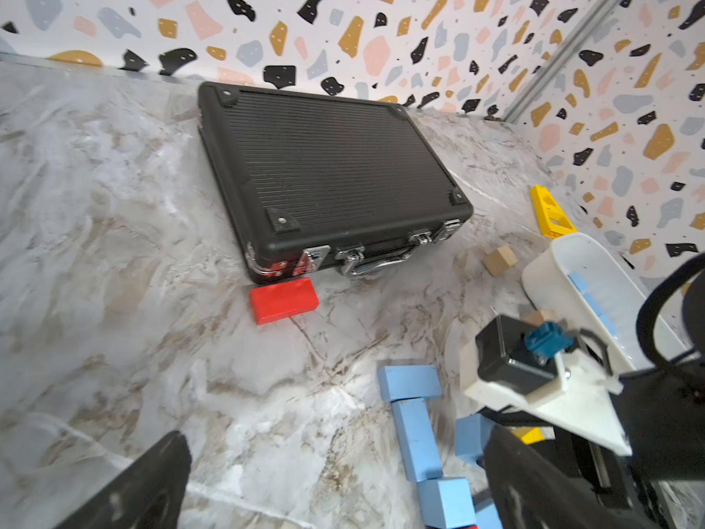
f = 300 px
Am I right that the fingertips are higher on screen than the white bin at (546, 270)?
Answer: No.
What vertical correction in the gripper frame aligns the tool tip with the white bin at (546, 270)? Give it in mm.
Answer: Down 95 mm.
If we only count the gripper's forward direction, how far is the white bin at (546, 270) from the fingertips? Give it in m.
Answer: 0.312 m.
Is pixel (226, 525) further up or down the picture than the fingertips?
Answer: Down.
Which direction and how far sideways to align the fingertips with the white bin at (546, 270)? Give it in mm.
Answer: Right 294 mm.
